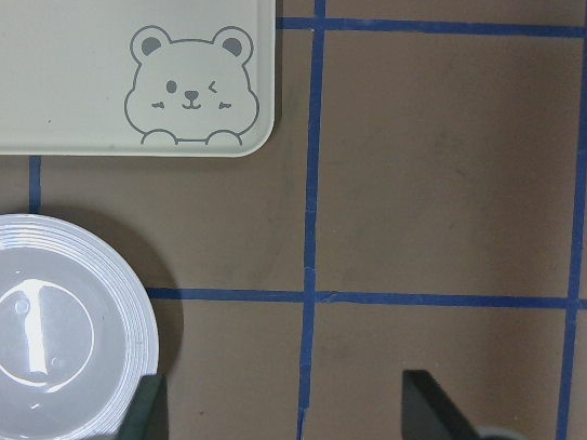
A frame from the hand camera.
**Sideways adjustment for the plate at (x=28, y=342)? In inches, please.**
8.1 inches left.

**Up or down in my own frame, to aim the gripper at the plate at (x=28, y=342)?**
Down.

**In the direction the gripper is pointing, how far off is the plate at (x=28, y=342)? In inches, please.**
Around 10.9 inches.

